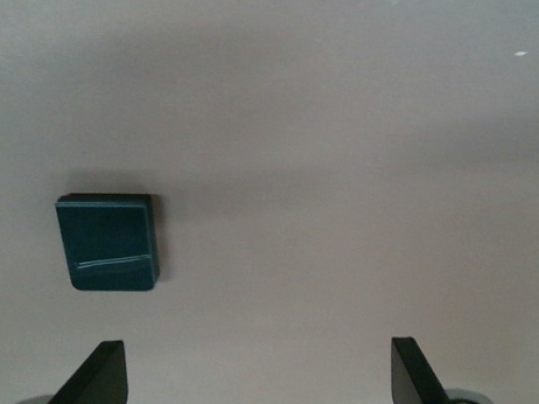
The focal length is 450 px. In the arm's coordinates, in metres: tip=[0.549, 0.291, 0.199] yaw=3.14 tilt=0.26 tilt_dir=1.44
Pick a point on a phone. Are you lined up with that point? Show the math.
Phone: at (109, 242)
Going straight down, the gripper lands at: (280, 163)
Offset right in the image ≈ -0.137 m
Offset up in the image ≈ -0.058 m
Image right, in the arm's axes = (cos(yaw), sin(yaw)) = (cos(3.14), sin(3.14)) = (-1.000, 0.002)
Image up, in the arm's axes = (-sin(yaw), cos(yaw)) = (-0.002, -1.000)
Move = offset right * image right + offset up * image up = -0.137 * (-1.000, 0.002) + (-0.058) * (-0.002, -1.000) = (0.137, 0.058) m
New position = tip + move = (0.549, 0.291) + (0.137, 0.058) = (0.686, 0.349) m
Distance to move = sqrt(0.137^2 + 0.058^2) = 0.149 m
Lined up (within 0.02 m)? 0.149 >= 0.02, so no
